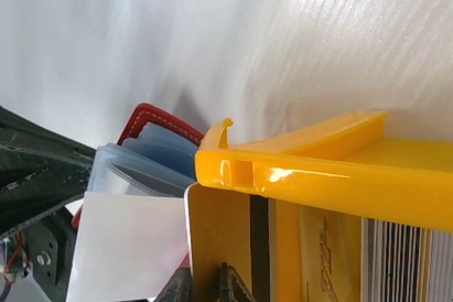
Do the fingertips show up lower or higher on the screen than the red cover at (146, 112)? lower
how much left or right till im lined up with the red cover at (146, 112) left: 3.2 cm
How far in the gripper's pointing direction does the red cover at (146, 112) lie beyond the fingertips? 9.9 cm
